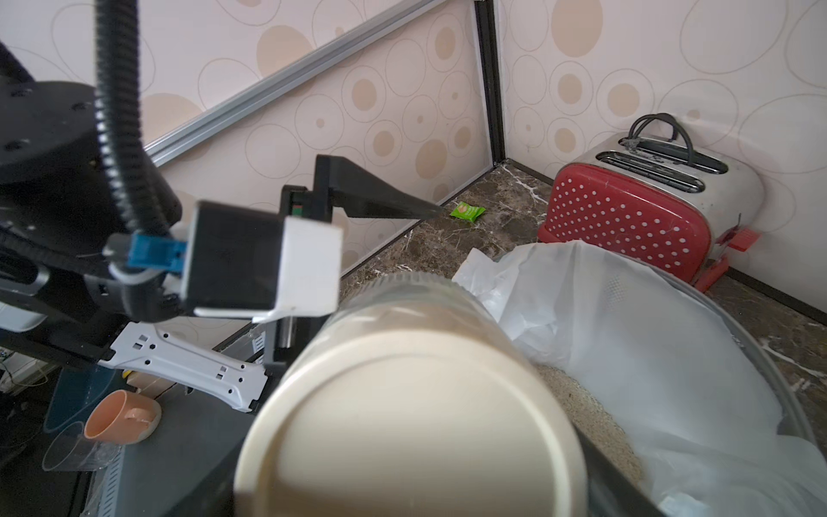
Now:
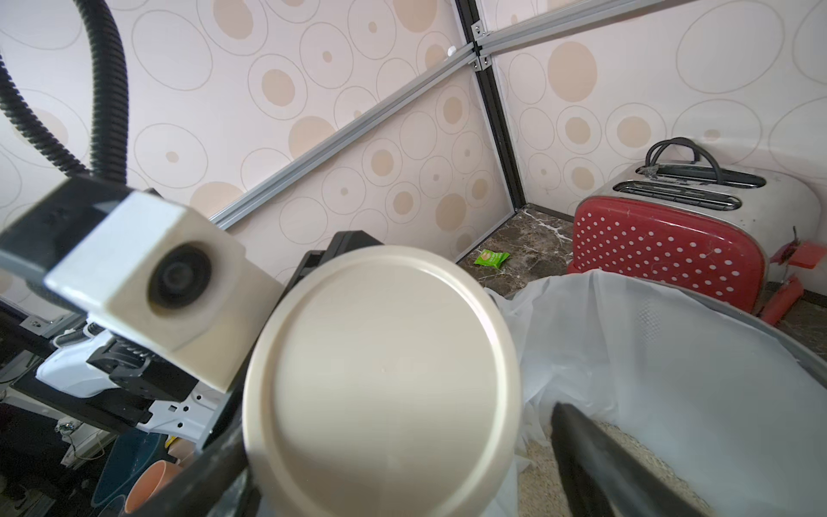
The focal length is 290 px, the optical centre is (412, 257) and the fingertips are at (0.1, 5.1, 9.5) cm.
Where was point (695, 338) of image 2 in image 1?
[652, 309]
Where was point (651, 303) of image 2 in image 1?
[621, 276]
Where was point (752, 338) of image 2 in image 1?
[700, 315]
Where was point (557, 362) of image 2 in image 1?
[529, 319]
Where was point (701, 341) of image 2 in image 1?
[657, 312]
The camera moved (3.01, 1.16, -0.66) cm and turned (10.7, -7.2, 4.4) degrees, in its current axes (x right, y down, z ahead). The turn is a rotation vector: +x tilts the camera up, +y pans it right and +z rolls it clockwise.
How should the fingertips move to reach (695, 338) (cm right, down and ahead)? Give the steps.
Match in image 1: (652, 309)
Lens distortion: small
Corrected for the turn = (652, 309) rotated by (-10.7, 7.2, -4.4) degrees = (743, 354)
Shift in x = 743 - 695 = 48 px
Pixels from centre = 743 - 412 = 331 px
Depth = (focal length * move right - pixels from centre * move ahead) / shift = (290 * 3.01 - 331 * (-0.66)) / 48 = (872.9 - (-218.46)) / 48 = 1091.36 / 48 = 22.7 cm
Right of the camera ≈ 22.3 cm
Down from the camera ≈ 6.0 cm
From the fingertips = (right, down, depth) - fingertips = (22.3, 6.0, 22.7) - (0.1, 5.1, 9.5) = (22.2, 0.9, 13.2) cm
Would the fingertips close on that exact spot? no
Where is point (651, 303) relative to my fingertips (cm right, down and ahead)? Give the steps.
Match in image 1: (621, 276)
Lens distortion: small
Corrected for the turn = (621, 276) rotated by (-10.7, 7.2, -4.4) degrees = (692, 317)
Shift in x = 692 - 651 = 41 px
Pixels from centre = 692 - 412 = 280 px
Depth = (focal length * move right - pixels from centre * move ahead) / shift = (290 * 3.01 - 280 * (-0.66)) / 41 = (872.9 - (-184.8)) / 41 = 1057.7 / 41 = 25.8 cm
Right of the camera ≈ 21.4 cm
Down from the camera ≈ 3.9 cm
From the fingertips = (right, down, depth) - fingertips = (21.4, 3.9, 25.8) - (0.1, 5.1, 9.5) = (21.3, -1.2, 16.3) cm
Would the fingertips close on that exact spot? no
